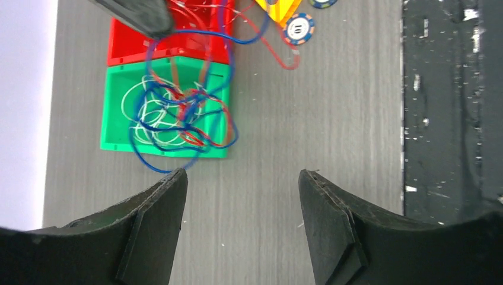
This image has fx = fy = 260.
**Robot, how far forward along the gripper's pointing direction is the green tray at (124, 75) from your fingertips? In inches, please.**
9.1 in

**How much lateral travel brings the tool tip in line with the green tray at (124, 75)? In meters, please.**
0.180 m to the left

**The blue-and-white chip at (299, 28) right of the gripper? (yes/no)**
yes

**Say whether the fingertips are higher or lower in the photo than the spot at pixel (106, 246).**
higher

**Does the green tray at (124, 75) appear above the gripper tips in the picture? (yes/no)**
yes

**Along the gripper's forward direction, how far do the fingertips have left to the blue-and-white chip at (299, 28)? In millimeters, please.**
233 mm

